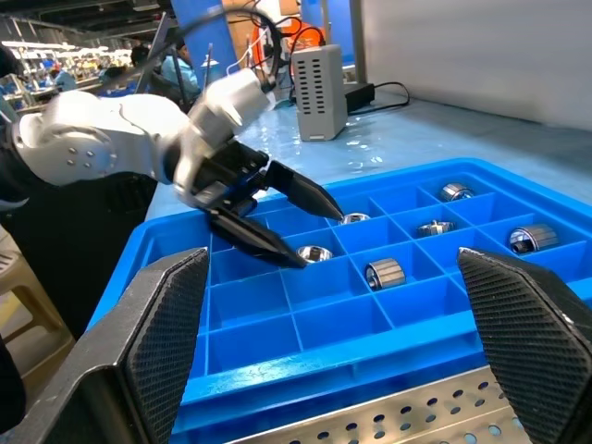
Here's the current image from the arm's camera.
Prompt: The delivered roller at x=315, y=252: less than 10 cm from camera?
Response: no

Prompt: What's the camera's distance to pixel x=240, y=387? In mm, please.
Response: It's roughly 170 mm from the lens.

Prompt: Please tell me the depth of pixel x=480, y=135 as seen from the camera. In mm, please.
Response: 660 mm or so.

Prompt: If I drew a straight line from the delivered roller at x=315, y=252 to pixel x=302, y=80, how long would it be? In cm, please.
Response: ~50.0 cm

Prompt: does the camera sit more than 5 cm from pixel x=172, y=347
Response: yes

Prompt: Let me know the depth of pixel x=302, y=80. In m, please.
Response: I'd say 0.709 m.

